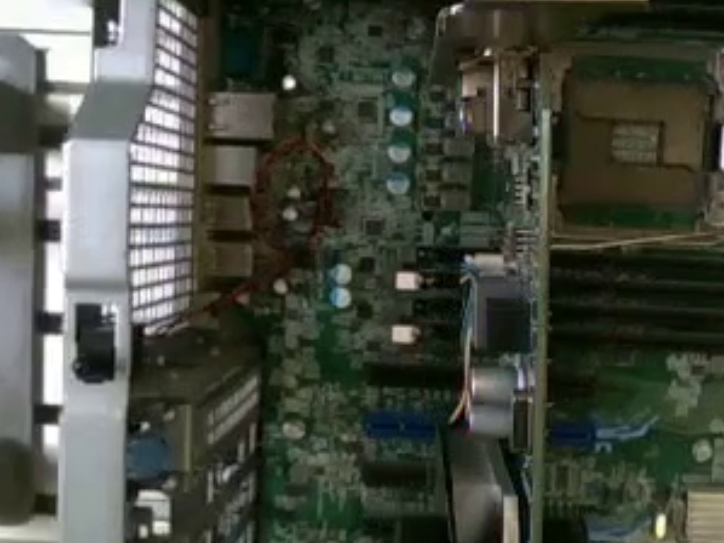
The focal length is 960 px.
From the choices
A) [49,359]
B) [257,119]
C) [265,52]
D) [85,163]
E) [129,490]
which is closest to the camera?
[85,163]

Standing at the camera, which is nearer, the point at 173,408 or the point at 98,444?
the point at 98,444

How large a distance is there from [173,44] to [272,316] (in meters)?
0.12

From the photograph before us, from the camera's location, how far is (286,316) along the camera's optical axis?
386mm

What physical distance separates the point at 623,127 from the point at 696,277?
0.07 meters

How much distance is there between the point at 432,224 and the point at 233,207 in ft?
0.25

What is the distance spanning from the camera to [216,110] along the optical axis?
353mm

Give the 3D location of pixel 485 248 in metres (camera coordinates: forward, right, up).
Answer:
(0.375, 0.049, 0.009)

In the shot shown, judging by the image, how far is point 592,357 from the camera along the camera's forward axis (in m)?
0.38

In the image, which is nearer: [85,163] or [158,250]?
[85,163]

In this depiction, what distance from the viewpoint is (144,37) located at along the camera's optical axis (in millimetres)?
247

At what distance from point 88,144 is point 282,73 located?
0.16 metres

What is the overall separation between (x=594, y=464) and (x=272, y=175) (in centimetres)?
17.3

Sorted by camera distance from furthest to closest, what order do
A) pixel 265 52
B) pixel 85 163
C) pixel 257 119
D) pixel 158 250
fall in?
pixel 265 52 > pixel 257 119 > pixel 158 250 > pixel 85 163

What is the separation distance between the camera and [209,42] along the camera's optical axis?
1.166ft

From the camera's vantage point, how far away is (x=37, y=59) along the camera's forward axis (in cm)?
40.9

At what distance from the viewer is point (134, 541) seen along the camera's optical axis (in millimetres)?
281

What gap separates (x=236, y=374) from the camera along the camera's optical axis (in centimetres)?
33.7

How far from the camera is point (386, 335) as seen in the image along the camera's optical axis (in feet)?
1.25

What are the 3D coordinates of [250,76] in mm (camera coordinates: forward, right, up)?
(378, -43, 76)

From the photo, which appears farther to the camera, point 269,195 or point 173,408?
point 269,195

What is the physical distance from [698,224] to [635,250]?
0.087ft

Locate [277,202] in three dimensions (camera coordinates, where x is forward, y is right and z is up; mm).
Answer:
(380, -33, 27)
